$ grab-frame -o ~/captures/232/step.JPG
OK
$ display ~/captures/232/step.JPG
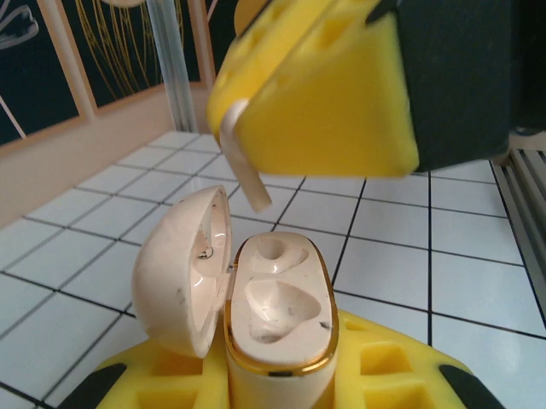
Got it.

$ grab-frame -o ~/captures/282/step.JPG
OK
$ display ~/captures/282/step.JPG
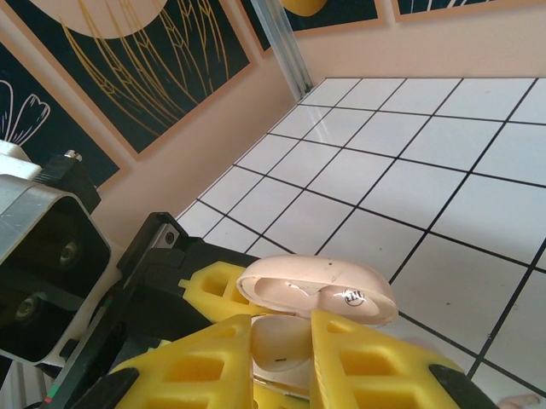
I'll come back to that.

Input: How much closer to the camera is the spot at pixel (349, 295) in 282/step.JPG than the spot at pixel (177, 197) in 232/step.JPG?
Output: 45.5 centimeters
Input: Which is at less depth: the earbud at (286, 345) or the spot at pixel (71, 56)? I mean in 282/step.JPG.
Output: The earbud at (286, 345)
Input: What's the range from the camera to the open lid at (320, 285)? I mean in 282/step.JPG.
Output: 10.4 centimeters
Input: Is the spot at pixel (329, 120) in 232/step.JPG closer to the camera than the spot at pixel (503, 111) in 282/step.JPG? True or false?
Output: True
